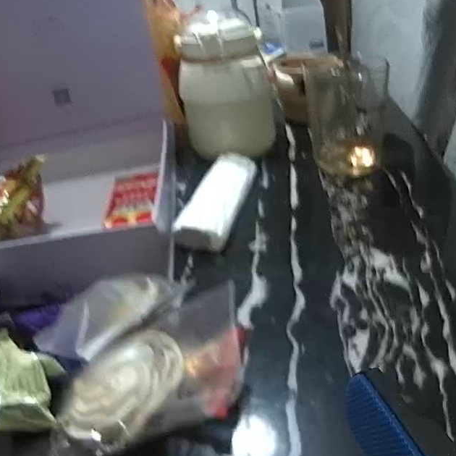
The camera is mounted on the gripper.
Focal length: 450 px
If you cut the photo in half but wanted to keep the green packet at (19, 385), which half would you throw away, right or left?
Answer:
Right.
If this photo were printed on clear film and viewed from the front, would the white roll be on the left or right of the red packet at (132, 202)?
Answer:
Right.
Which statement about distance from the camera is false: the red packet at (132, 202) is nearer or the white coil is nearer?
Answer:
The red packet is nearer.
If two balls were rolled at equal speed straight from the camera, one to the red packet at (132, 202) and one to the white coil, which object would be hit first, the white coil or the red packet at (132, 202)?
Answer:
The white coil.
If a scanner read this picture from top to bottom, which of the green packet at (19, 385) or the white roll would get scanned last?
Answer:
The green packet.
Taking the top-left corner as the origin, which would have the maximum y pixel coordinate, the white coil or the white roll?
Answer:
The white coil.
